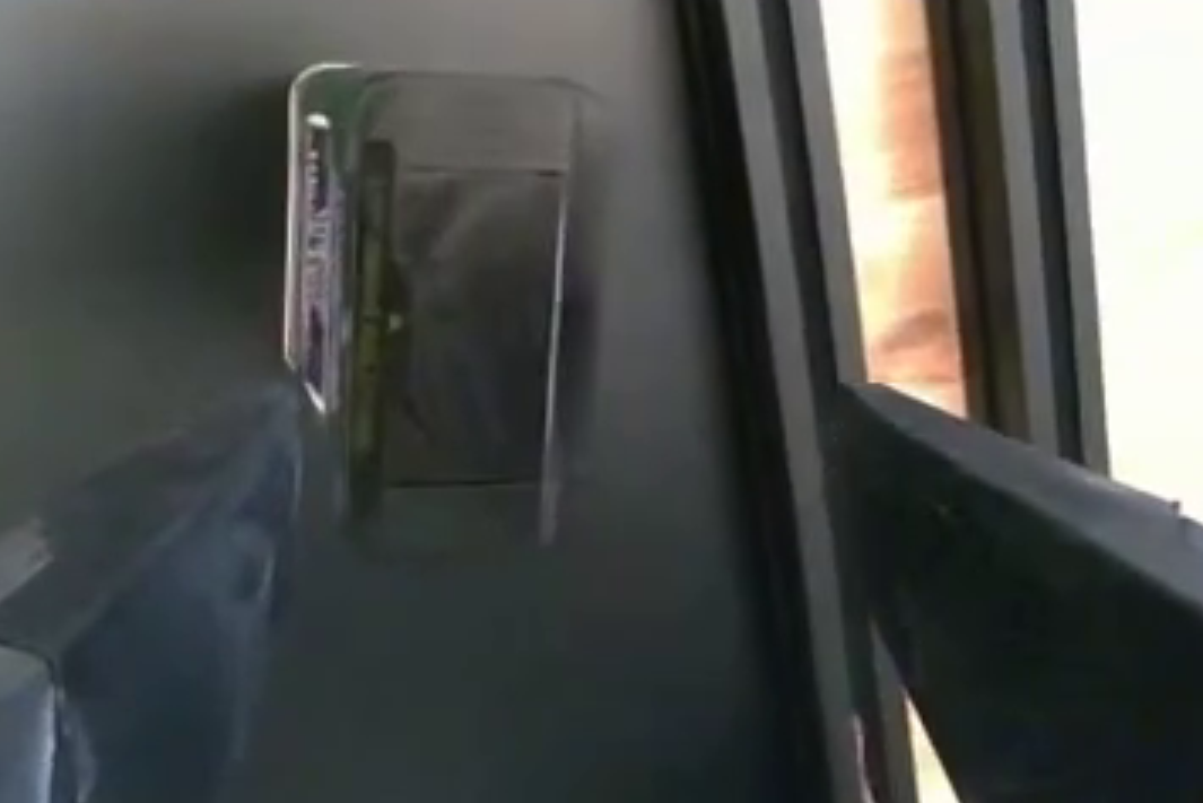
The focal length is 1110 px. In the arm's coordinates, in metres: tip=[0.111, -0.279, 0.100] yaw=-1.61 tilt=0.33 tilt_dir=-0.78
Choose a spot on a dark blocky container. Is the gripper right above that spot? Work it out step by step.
Dark blocky container: pixel (435, 303)
Where the gripper would land: (524, 385)
Offset right in the image ~ -0.010 m
Offset up in the image ~ 0.011 m
Image right, in the arm's axes = (cos(yaw), sin(yaw)) = (cos(-1.61), sin(-1.61)) = (-0.039, -0.999)
Image up, in the arm's axes = (-sin(yaw), cos(yaw)) = (0.999, -0.039)
Move = offset right * image right + offset up * image up = -0.010 * (-0.039, -0.999) + 0.011 * (0.999, -0.039) = (0.011, 0.010) m
Target = tip + move = (0.111, -0.279) + (0.011, 0.010) = (0.122, -0.269) m
Length of the move = sqrt(0.011**2 + 0.010**2) = 0.015 m
Lined up (within 0.02 m)? 0.015 < 0.02, so yes
